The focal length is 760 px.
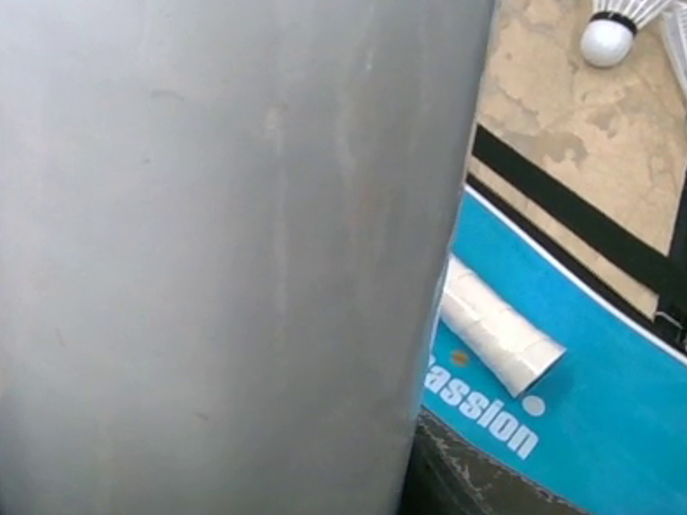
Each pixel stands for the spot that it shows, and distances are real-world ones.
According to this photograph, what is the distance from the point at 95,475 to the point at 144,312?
22mm

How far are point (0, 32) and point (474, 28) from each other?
0.039 m

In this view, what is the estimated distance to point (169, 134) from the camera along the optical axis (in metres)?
0.056

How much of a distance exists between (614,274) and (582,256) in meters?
0.017

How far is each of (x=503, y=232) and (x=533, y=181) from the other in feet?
0.153

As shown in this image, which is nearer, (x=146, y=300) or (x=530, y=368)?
(x=146, y=300)

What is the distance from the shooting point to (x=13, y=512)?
0.284 ft

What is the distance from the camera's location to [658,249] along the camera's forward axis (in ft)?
1.320

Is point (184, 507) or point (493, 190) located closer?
point (184, 507)

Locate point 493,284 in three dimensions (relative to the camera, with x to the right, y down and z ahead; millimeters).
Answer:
(71, 13, 376)

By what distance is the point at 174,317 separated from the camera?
0.064m

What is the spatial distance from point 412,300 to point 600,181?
37.0 cm

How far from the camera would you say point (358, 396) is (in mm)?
77

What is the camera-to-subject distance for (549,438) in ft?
1.120

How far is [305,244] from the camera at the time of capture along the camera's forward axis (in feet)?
0.209

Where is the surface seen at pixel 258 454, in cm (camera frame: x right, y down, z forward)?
(-0.9, 2.0, 7.4)

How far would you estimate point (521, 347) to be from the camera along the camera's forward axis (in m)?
0.344

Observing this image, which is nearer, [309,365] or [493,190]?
[309,365]

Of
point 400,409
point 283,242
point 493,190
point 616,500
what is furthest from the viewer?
point 493,190

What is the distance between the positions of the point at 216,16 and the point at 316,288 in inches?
0.98

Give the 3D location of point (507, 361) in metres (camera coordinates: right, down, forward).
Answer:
(0.072, 0.047, 0.345)

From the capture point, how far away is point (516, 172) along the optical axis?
1.381ft

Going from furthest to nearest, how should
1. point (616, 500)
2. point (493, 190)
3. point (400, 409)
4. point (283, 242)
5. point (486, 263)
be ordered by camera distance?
point (493, 190) > point (486, 263) > point (616, 500) > point (400, 409) > point (283, 242)
